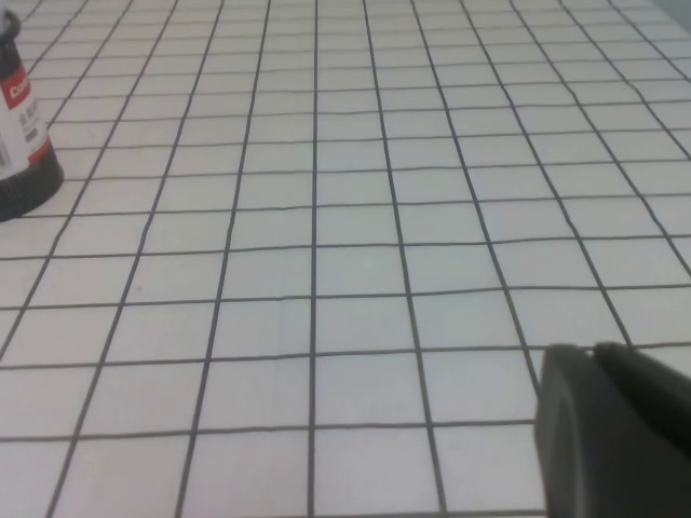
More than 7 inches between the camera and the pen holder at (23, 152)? yep
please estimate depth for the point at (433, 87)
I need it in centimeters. ~50.8 centimeters
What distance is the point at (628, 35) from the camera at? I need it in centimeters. ~58.0 centimeters
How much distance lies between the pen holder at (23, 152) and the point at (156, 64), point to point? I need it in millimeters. ~210 millimeters
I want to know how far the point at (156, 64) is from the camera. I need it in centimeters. ~55.6 centimeters
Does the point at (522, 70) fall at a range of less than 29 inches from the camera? yep
